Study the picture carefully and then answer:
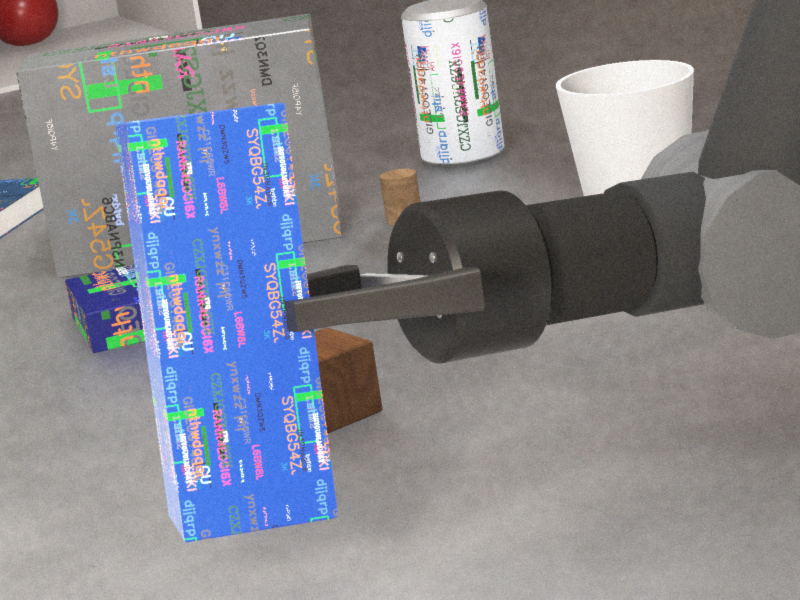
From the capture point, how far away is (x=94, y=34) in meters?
2.387

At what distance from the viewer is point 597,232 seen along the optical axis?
100.1 centimetres

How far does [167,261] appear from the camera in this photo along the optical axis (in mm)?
905

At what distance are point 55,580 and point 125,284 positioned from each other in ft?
1.263

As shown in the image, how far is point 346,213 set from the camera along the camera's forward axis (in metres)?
1.562

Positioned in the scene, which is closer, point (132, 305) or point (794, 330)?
point (794, 330)

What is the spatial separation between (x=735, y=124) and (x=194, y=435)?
1.006ft

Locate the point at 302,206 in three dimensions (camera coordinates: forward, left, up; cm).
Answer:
(149.5, 6.9, 6.6)

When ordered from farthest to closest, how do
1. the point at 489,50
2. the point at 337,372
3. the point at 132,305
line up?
1. the point at 489,50
2. the point at 132,305
3. the point at 337,372

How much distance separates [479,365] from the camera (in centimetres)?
121.9

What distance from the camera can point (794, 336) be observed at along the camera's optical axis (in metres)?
1.193

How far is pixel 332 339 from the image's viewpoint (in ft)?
3.834

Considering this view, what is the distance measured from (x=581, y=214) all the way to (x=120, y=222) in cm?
56.6

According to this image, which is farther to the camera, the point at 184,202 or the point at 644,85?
the point at 644,85

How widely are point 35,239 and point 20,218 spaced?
2.23 inches

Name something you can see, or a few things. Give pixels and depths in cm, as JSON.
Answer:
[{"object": "cup", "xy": [626, 119], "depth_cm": 135.8}, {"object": "box", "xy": [226, 321], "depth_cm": 91.1}]

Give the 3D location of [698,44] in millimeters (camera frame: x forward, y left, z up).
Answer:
(1932, -272, 233)

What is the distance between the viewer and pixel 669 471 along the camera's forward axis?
1041 mm
